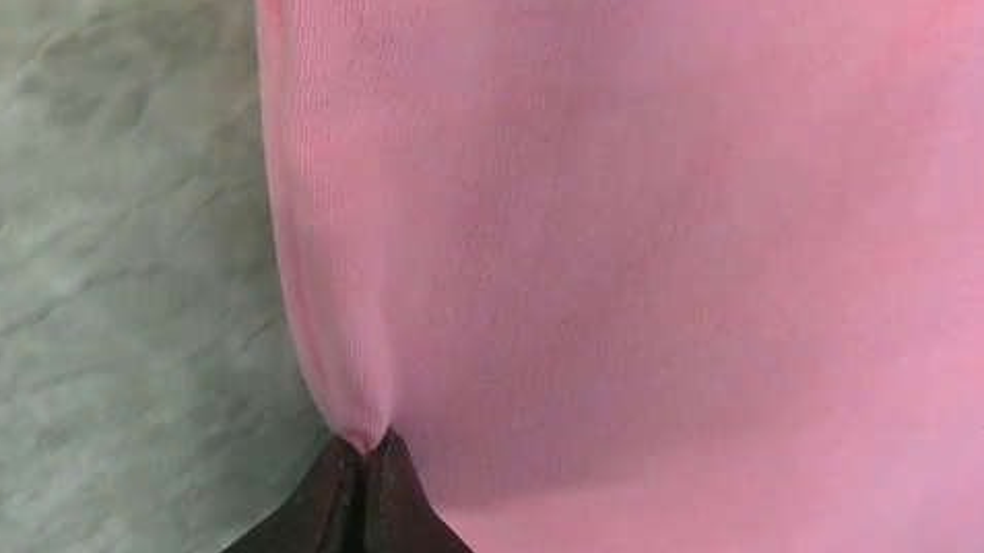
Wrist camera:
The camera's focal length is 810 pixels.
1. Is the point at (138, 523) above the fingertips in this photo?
no
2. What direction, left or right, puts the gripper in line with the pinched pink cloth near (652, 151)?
right
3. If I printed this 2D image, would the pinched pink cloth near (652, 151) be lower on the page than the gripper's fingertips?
no
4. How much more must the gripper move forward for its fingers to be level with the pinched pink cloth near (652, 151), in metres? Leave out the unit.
0.034
